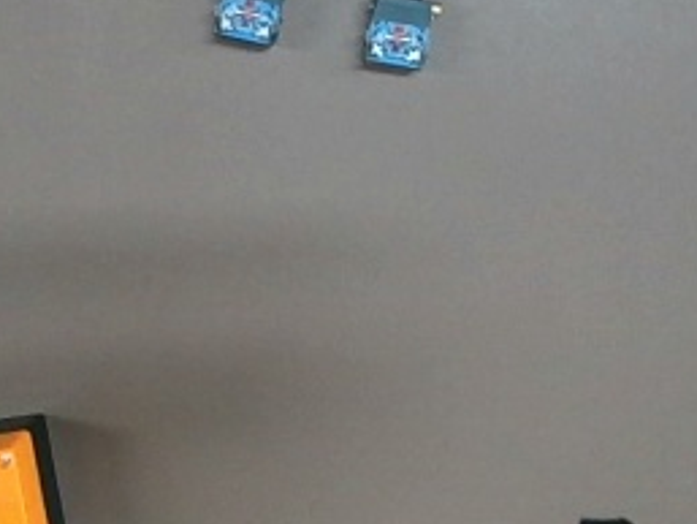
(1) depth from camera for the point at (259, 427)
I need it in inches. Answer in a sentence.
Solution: The estimated depth of the point at (259, 427) from the camera is 25.9 in.
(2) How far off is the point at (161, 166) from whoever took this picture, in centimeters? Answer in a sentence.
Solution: The z-distance from the camera to the point at (161, 166) is 62.5 cm.
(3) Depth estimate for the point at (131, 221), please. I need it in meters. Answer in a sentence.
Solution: The distance between the lens and the point at (131, 221) is 0.631 m.
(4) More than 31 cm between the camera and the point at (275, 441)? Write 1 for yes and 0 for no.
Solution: 1
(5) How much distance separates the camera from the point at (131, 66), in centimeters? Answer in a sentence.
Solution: The point at (131, 66) is at a depth of 61.3 cm.
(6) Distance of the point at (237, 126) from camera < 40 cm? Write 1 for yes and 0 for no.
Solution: 0
